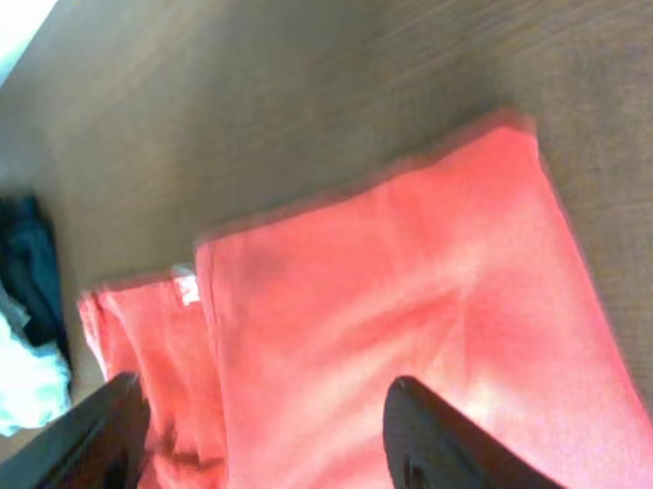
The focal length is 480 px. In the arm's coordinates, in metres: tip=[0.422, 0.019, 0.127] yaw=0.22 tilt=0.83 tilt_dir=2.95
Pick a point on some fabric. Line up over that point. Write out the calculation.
Fabric: at (417, 280)
Where the gripper would land: (508, 278)
Error right in the picture: about -0.040 m
Error up in the picture: about -0.008 m
Picture right, in the arm's axes = (cos(yaw), sin(yaw)) = (cos(0.22), sin(0.22)) = (0.976, 0.218)
Picture up, in the arm's axes = (-sin(yaw), cos(yaw)) = (-0.218, 0.976)
Move = error right * picture right + error up * picture up = -0.040 * (0.976, 0.218) + (-0.008) * (-0.218, 0.976) = (-0.037, -0.017) m
New position = tip + move = (0.422, 0.019) + (-0.037, -0.017) = (0.385, 0.002) m
Distance to move = sqrt((-0.037)^2 + (-0.017)^2) = 0.041 m
Lined up already (within 0.02 m)? 0.041 >= 0.02, so no
